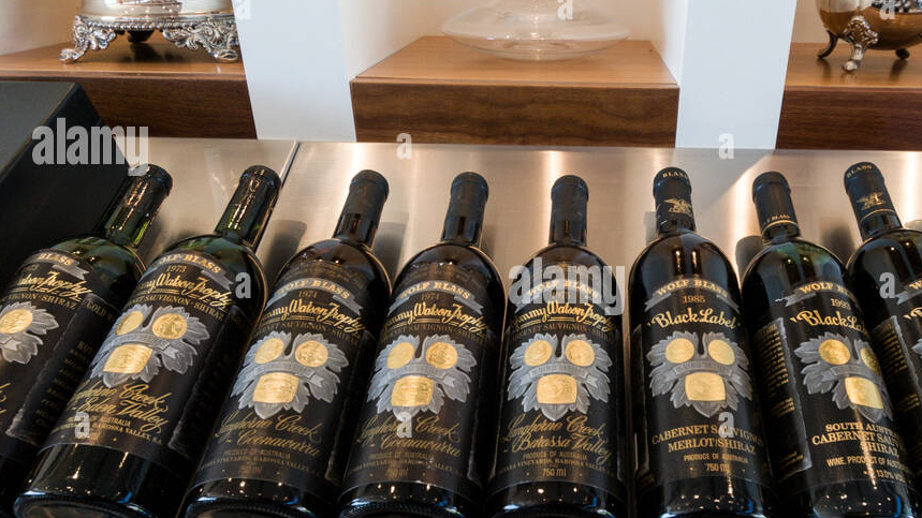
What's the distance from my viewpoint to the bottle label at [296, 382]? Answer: 456 millimeters
